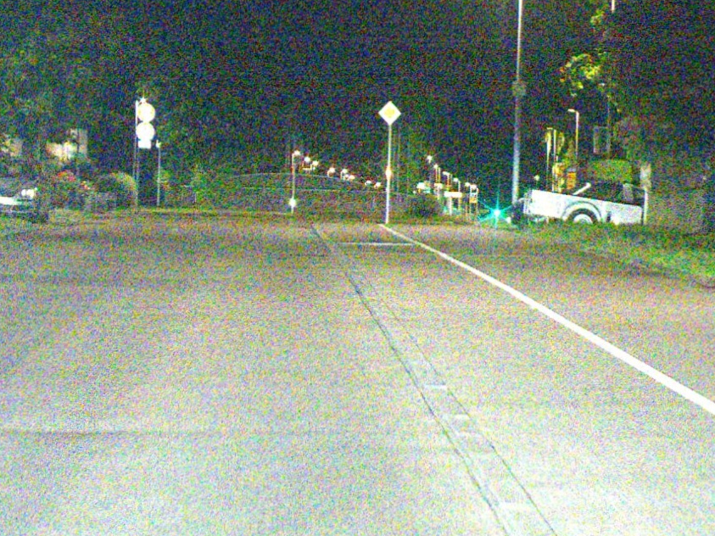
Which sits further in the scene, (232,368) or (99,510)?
(232,368)

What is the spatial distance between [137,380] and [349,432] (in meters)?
3.51

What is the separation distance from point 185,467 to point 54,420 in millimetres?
2550

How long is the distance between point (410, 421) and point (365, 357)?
460 cm

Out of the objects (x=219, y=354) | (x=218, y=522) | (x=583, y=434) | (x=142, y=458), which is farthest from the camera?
(x=219, y=354)

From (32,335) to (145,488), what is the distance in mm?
10544

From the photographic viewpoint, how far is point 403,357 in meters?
21.1

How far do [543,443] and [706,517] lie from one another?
3.02 m

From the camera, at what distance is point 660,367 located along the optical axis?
19.9 m

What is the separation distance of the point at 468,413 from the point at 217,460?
263 centimetres

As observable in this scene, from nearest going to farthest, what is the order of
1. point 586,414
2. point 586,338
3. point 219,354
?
point 586,414
point 219,354
point 586,338

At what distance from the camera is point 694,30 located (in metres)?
51.8

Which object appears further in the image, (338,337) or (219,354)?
(338,337)

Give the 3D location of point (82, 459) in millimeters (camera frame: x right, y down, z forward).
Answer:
(-1344, 929, 14258)

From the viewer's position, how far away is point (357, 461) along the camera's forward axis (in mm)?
14337

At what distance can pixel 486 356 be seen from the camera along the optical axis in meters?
20.8

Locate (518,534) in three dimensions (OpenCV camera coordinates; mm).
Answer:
(644, 1059, 11672)

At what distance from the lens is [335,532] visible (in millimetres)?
11770

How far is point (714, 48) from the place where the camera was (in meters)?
51.6

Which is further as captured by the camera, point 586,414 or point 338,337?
point 338,337

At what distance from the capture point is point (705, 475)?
1337 centimetres

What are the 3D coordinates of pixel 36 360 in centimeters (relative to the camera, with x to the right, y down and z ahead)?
(-225, 64, 2038)

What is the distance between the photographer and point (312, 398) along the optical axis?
699 inches
